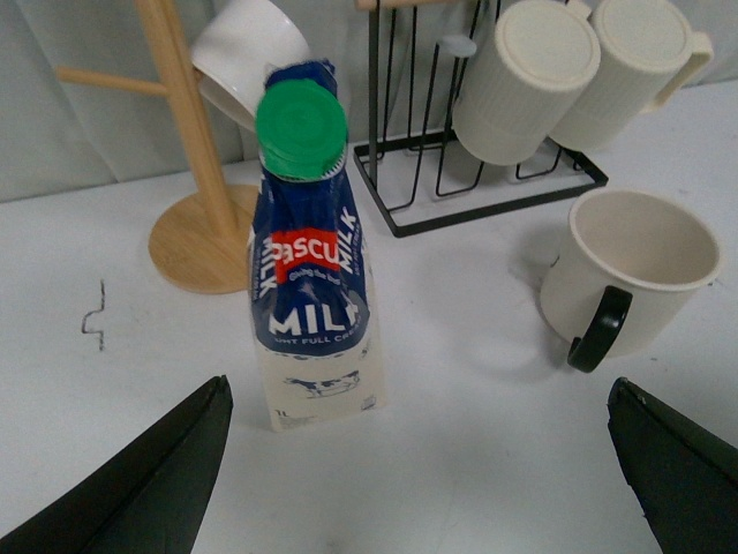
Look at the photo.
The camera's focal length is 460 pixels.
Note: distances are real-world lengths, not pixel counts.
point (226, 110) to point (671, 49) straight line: 32 centimetres.
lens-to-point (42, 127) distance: 37 centimetres.
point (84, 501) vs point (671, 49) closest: Point (84, 501).
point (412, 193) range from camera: 45 centimetres.
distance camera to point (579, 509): 27 centimetres.
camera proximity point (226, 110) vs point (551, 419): Point (551, 419).
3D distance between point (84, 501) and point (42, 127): 42 centimetres.
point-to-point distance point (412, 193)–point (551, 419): 24 centimetres.
